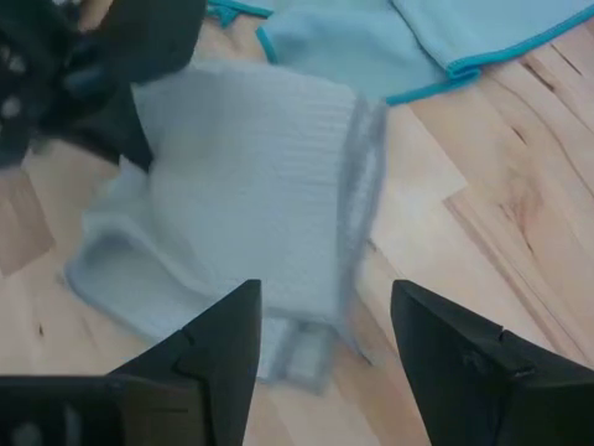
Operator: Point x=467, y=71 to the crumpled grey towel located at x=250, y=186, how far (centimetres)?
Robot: 16.2 centimeters
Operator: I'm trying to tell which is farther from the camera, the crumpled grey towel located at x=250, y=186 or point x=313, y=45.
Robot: point x=313, y=45
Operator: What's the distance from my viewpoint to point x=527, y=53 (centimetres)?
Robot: 27.0 centimeters
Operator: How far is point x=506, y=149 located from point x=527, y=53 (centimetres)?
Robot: 7.0 centimeters
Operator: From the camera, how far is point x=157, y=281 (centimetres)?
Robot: 26.0 centimeters
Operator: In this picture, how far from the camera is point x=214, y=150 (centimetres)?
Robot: 25.9 centimeters
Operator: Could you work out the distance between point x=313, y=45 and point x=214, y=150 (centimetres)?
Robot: 11.0 centimeters
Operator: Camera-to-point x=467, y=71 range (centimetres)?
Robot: 26.7 centimeters
